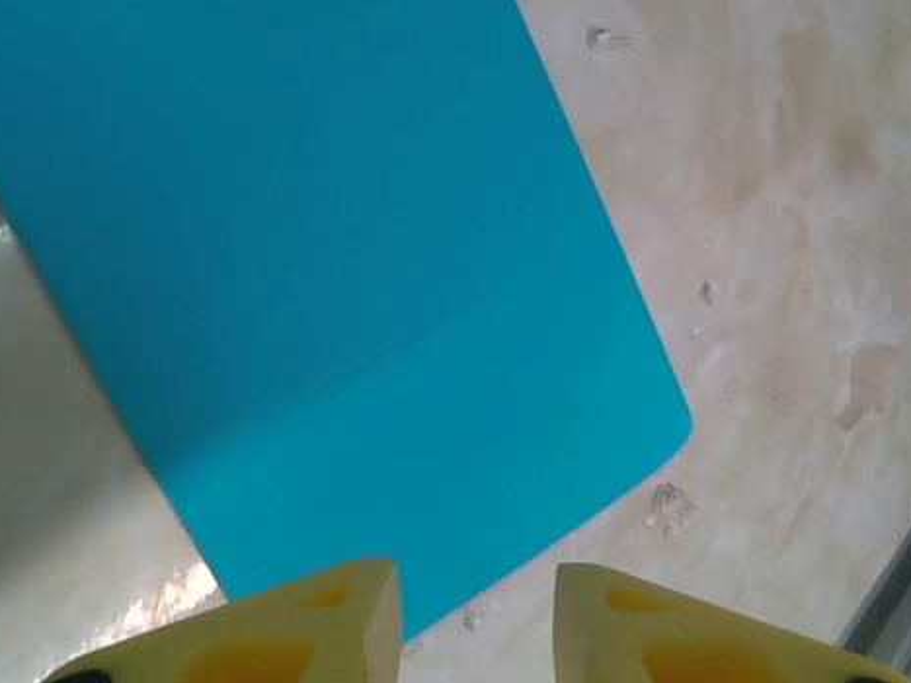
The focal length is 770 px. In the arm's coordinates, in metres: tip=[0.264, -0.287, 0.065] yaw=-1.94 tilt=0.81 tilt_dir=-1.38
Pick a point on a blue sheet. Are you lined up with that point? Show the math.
Blue sheet: pixel (237, 75)
Spot straight below the gripper: (292, 505)
Offset right in the image ~ -0.009 m
Offset up in the image ~ 0.070 m
Image right, in the arm's axes = (cos(yaw), sin(yaw)) = (cos(-1.94), sin(-1.94)) = (-0.361, -0.933)
Image up, in the arm's axes = (-sin(yaw), cos(yaw)) = (0.933, -0.361)
Move = offset right * image right + offset up * image up = -0.009 * (-0.361, -0.933) + 0.070 * (0.933, -0.361) = (0.069, -0.017) m
New position = tip + move = (0.264, -0.287) + (0.069, -0.017) = (0.333, -0.304) m
Length of the move = sqrt(0.069**2 + (-0.017)**2) = 0.071 m
Lined up (within 0.02 m)? 0.071 >= 0.02, so no
